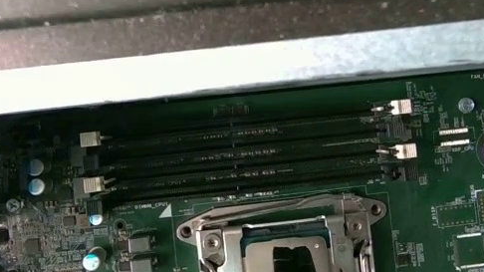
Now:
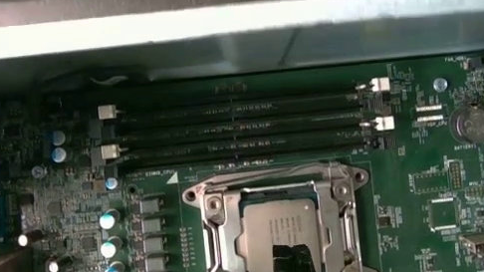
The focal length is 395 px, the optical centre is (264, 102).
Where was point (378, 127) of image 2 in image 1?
[399, 155]
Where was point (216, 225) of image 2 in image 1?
[215, 266]
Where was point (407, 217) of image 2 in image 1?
[430, 255]
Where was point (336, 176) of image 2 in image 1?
[350, 210]
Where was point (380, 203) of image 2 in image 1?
[400, 239]
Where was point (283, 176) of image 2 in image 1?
[290, 210]
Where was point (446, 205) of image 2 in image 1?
[473, 241]
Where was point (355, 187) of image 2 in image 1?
[371, 222]
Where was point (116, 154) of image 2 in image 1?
[100, 188]
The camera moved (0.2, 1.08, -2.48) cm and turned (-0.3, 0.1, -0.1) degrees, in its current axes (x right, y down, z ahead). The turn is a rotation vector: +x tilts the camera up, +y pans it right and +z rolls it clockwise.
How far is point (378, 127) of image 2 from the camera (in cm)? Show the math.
Match in image 1: (399, 155)
Lens distortion: small
With the camera's turn undone = (399, 155) rotated by (0.3, -0.1, 0.1) degrees = (398, 153)
Parallax in y = 153 - 127 = 26 px
Pixels from centre = 153 - 102 = 51 px
Depth = (focal length * move down - pixels from centre * move ahead) / parallax = (395 * 1.08 - 51 * (-2.48)) / 26 = (426.6 - (-126.48)) / 26 = 553.08 / 26 = 21.3 cm
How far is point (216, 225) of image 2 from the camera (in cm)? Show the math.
Match in image 1: (215, 266)
Lens distortion: small
With the camera's turn undone = (215, 266) rotated by (0.3, -0.1, 0.1) degrees = (214, 264)
Parallax in y = 264 - 225 = 39 px
Pixels from centre = 264 - 102 = 162 px
Depth = (focal length * move down - pixels from centre * move ahead) / parallax = (395 * 1.08 - 162 * (-2.48)) / 39 = (426.6 - (-401.76)) / 39 = 828.36 / 39 = 21.2 cm
